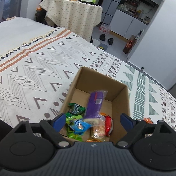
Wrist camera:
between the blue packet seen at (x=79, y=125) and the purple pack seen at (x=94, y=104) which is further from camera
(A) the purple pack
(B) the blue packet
A
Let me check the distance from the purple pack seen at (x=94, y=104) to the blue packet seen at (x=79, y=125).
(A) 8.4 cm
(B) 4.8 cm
A
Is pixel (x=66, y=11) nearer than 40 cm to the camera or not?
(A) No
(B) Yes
A
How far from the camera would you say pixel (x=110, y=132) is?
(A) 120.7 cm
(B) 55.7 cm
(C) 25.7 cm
C
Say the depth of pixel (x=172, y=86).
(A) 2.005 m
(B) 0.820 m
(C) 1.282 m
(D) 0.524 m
C
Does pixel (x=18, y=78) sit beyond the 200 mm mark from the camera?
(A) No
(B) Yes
B
